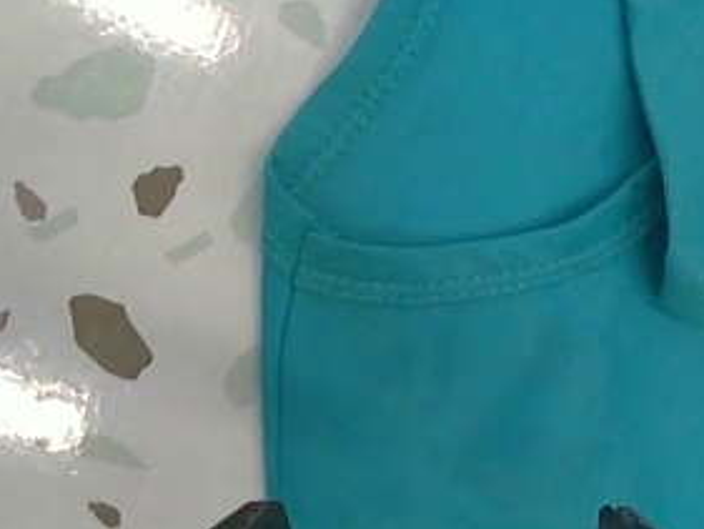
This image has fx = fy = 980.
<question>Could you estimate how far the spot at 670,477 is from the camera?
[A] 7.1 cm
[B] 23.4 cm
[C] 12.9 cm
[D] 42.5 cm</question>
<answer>B</answer>
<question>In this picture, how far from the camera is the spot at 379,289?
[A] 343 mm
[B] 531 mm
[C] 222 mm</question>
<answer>C</answer>
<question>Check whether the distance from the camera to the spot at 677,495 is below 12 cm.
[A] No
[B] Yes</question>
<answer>A</answer>
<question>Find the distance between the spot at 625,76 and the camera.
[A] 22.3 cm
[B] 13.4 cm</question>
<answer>A</answer>
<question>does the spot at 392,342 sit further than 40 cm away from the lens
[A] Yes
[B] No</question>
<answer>B</answer>
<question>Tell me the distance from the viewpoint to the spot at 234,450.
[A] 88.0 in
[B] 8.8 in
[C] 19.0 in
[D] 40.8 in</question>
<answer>B</answer>
